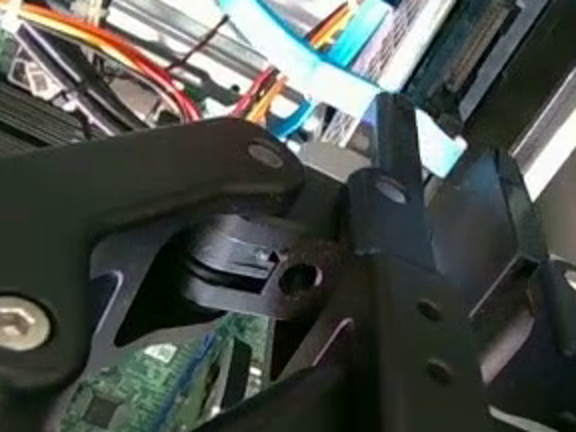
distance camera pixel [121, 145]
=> Maybe 10.1 cm.
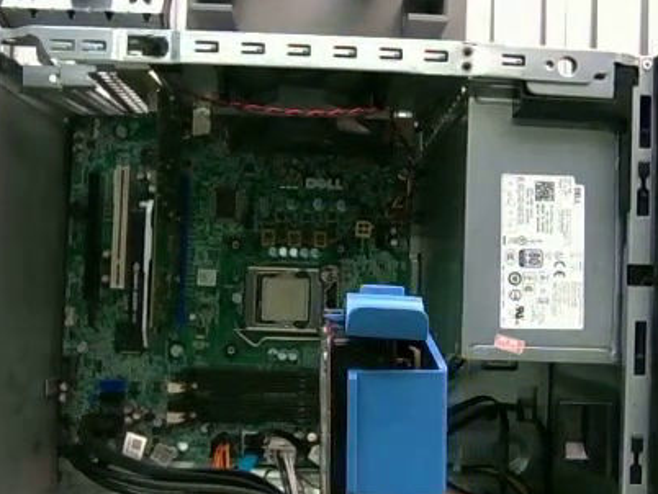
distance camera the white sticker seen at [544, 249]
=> Maybe 32.4 cm.
